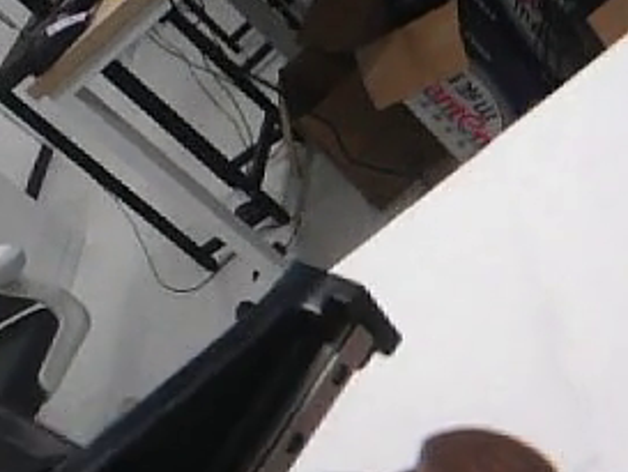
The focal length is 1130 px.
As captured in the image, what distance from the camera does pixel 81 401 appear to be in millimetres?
2886

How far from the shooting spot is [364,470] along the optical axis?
579mm

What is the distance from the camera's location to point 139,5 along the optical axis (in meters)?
1.784

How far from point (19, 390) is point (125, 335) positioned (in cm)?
93.0

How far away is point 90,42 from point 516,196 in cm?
129.3

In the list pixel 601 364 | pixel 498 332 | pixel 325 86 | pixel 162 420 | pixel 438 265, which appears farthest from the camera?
pixel 325 86

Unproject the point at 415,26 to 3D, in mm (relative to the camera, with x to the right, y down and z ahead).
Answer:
(181, -375, 2023)

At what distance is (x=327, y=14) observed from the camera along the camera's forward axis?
7.373 ft

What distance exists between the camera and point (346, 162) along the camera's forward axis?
7.846ft

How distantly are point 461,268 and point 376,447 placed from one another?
11.5 centimetres

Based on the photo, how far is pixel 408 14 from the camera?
6.940 ft

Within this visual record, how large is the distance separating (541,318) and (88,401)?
241.8 centimetres

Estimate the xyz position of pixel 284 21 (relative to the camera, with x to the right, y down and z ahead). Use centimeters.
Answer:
(-8.1, -60.6, 325.9)

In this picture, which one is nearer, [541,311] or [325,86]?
[541,311]

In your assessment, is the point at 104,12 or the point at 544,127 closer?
the point at 544,127

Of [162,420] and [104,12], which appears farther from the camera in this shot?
[104,12]

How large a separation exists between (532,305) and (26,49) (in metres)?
2.120

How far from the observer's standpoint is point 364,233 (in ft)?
8.103

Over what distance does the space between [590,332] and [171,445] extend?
35.3 cm

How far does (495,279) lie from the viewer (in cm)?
60.2

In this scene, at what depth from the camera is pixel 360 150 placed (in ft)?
7.754

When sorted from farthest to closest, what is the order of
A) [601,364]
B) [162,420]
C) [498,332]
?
[498,332] → [601,364] → [162,420]

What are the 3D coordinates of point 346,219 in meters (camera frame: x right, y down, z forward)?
(0.073, -0.037, 2.570)
